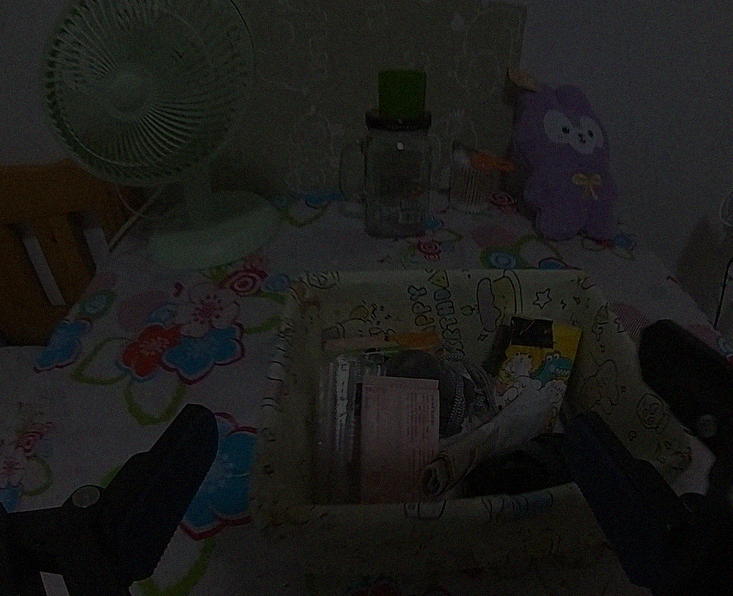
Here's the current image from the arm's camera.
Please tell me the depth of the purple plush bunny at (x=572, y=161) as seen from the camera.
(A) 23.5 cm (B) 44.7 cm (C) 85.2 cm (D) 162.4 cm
B
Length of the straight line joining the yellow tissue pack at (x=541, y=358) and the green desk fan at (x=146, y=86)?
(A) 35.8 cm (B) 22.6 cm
A
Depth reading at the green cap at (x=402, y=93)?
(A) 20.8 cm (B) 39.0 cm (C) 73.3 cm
B
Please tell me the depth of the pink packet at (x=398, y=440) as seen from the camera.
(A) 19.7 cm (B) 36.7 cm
A
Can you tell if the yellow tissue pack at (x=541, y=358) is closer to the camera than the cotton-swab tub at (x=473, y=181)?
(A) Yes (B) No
A
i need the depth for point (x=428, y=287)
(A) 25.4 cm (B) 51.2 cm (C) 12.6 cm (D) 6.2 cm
A
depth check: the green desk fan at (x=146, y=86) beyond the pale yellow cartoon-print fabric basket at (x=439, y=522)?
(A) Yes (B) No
A
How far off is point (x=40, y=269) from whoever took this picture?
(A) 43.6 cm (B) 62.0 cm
B
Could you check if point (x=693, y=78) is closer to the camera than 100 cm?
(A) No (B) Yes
B
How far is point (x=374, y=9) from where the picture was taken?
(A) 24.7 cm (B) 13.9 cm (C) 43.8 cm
C
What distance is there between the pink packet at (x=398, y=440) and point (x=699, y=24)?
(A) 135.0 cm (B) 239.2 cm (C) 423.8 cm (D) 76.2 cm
D
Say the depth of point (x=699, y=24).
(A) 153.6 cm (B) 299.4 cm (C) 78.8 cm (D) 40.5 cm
D
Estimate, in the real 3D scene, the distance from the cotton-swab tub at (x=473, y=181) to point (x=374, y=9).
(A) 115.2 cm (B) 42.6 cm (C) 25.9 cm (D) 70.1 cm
C
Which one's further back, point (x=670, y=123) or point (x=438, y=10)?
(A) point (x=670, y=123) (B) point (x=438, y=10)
A
